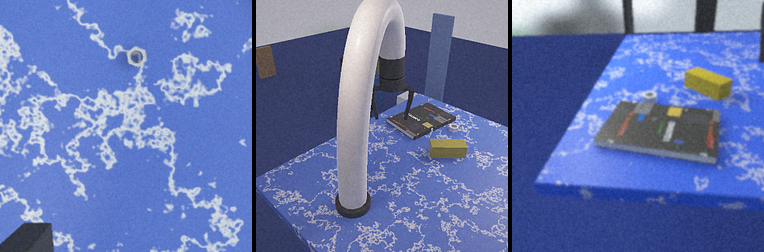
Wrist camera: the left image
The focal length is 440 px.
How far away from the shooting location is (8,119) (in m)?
0.264

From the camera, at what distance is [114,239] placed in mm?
271

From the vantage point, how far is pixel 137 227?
267 millimetres

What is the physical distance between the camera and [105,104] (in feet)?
0.829

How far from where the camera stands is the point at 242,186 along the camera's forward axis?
0.251 m

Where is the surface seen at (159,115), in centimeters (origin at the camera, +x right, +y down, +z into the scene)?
(1.9, -0.6, 24.9)

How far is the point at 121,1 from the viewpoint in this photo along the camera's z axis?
23.9 cm

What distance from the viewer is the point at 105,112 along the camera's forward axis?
254 mm

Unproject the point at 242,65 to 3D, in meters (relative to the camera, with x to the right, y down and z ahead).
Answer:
(0.064, -0.033, 0.235)

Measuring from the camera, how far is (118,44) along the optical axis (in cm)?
24.4

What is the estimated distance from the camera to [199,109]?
0.245 metres
